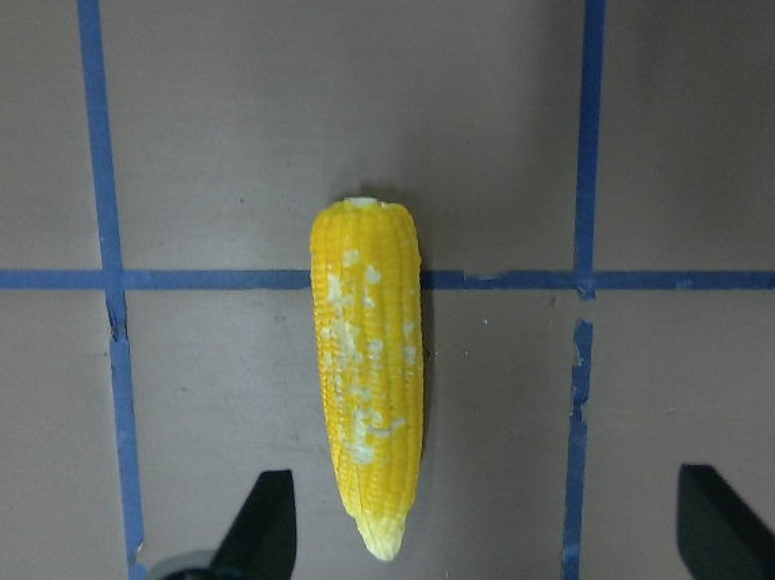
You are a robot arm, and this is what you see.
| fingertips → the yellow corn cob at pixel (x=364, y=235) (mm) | 134 |
